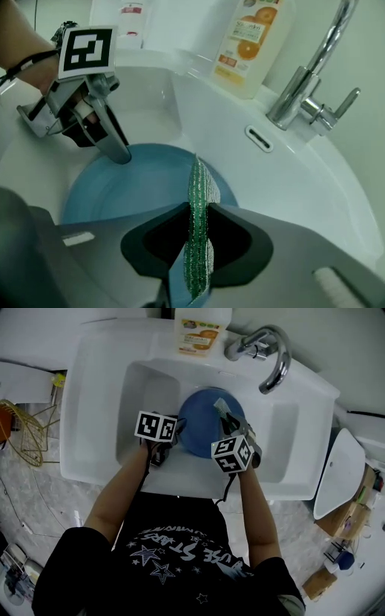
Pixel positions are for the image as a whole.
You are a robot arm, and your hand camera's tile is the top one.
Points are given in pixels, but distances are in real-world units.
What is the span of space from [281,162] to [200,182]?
0.12 m

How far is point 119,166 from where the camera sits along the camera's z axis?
0.551 feet

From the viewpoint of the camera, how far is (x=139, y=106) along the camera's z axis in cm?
26.8

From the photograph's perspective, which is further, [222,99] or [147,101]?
[147,101]

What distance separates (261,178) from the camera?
15.7cm

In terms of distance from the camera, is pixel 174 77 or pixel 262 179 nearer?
pixel 262 179

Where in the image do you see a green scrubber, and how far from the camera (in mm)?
(199, 228), 97 mm

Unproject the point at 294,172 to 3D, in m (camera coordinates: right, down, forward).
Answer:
(0.145, 0.028, 0.122)

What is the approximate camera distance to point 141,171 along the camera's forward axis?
0.19 m

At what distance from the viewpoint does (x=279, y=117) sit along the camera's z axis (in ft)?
0.50

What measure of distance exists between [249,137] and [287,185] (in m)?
0.10

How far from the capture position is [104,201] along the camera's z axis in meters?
0.15

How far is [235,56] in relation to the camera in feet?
0.48

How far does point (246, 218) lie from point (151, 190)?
0.16 meters

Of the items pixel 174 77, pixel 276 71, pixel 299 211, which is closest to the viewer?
pixel 299 211

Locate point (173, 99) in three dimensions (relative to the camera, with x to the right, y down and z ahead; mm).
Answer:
(-51, -145, 278)

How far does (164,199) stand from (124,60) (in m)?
0.36

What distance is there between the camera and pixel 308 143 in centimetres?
14.3
